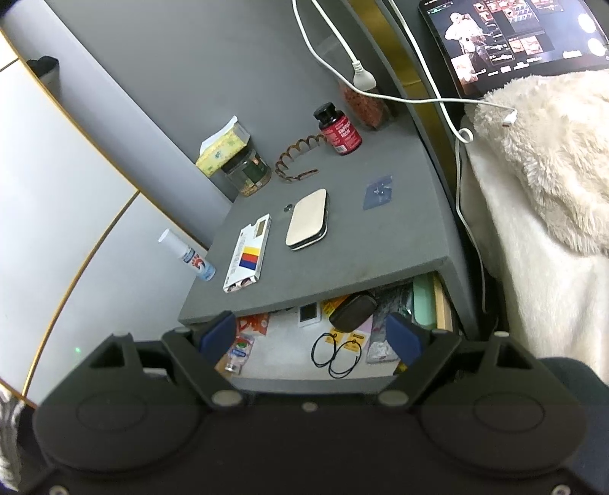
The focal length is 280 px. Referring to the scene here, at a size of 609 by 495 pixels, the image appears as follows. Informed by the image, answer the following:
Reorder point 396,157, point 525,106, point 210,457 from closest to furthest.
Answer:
point 210,457
point 525,106
point 396,157

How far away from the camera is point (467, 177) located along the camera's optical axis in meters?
0.359

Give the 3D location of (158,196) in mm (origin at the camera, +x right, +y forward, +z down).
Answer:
(-448, 732, -165)

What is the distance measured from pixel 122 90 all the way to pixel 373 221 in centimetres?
75.3

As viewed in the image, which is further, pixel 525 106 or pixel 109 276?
pixel 109 276

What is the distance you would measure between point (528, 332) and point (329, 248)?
0.821 feet

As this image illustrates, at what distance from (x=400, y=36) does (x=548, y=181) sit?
0.253 metres

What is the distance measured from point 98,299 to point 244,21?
26.54 inches

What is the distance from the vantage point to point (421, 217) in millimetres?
289

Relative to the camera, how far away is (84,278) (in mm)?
473

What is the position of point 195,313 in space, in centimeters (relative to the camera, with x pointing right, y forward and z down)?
(-20.6, 46.8, 11.0)

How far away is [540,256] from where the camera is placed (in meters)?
0.194

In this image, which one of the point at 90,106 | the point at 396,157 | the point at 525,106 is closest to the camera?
the point at 525,106

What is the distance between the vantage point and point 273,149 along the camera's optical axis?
0.660m

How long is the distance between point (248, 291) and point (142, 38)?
0.668 meters

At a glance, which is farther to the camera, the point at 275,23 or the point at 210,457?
the point at 275,23

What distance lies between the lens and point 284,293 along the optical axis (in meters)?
0.356

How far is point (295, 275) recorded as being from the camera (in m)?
0.364

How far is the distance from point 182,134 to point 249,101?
0.225m

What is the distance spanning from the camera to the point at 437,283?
0.931ft

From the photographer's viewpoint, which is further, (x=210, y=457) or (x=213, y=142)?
(x=213, y=142)

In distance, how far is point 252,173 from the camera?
0.638 meters

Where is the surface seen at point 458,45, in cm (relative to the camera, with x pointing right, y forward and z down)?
(19.8, 26.2, -27.7)
